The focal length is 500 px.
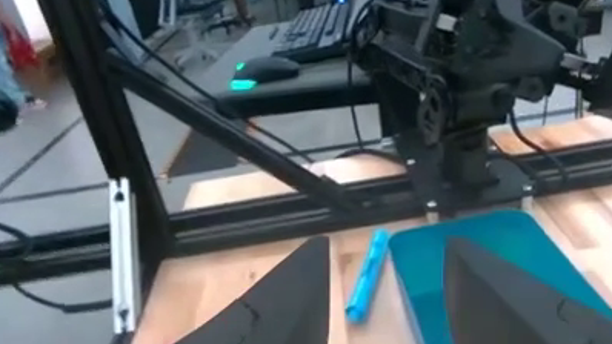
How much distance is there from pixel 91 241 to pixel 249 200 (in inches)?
7.59

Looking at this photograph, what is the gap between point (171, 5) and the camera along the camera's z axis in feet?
16.58

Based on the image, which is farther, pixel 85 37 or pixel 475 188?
pixel 475 188

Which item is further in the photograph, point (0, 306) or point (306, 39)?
point (0, 306)

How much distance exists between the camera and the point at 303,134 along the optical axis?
91.7cm

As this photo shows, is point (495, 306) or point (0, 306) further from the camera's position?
point (0, 306)

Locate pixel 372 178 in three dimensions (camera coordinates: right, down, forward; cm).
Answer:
(8.4, 0.9, 61.5)

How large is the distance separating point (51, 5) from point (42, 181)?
10.123 ft

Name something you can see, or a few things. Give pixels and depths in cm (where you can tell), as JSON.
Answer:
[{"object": "blue marker", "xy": [368, 272], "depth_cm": 47.1}, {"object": "blue tray", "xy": [532, 258]}]

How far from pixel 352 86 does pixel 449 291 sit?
2.494ft

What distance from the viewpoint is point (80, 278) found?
593 millimetres

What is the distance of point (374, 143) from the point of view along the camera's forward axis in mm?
733

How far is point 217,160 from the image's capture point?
2.86 metres

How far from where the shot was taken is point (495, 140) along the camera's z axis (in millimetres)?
671

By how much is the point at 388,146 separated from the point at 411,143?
37 mm

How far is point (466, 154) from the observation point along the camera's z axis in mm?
533

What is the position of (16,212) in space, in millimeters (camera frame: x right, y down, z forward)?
(-1600, 226, 2883)

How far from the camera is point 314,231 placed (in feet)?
1.86
